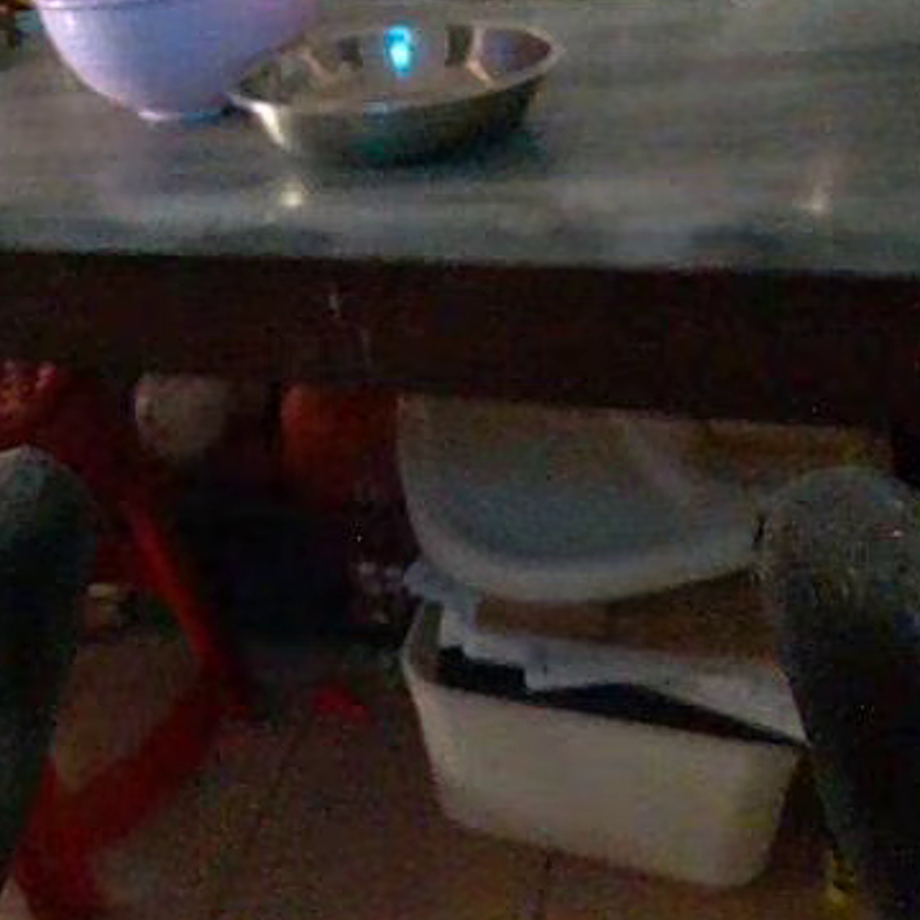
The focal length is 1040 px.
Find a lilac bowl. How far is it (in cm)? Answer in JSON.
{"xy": [169, 26], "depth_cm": 44.0}
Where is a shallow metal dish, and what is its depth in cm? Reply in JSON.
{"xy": [328, 77], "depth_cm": 46.5}
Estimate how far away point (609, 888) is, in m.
1.01
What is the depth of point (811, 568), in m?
0.09
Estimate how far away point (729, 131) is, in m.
0.38
